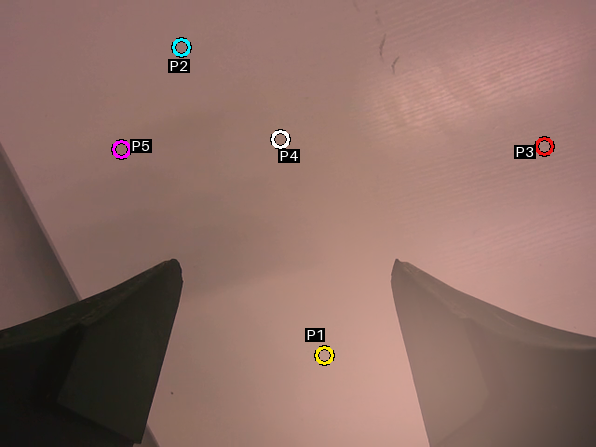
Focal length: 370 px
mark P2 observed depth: 30.0 centimetres.
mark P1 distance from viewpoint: 37.2 centimetres.
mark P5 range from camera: 32.5 centimetres.
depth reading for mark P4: 31.6 centimetres.
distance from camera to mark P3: 30.4 centimetres.
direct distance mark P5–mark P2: 10.3 centimetres.
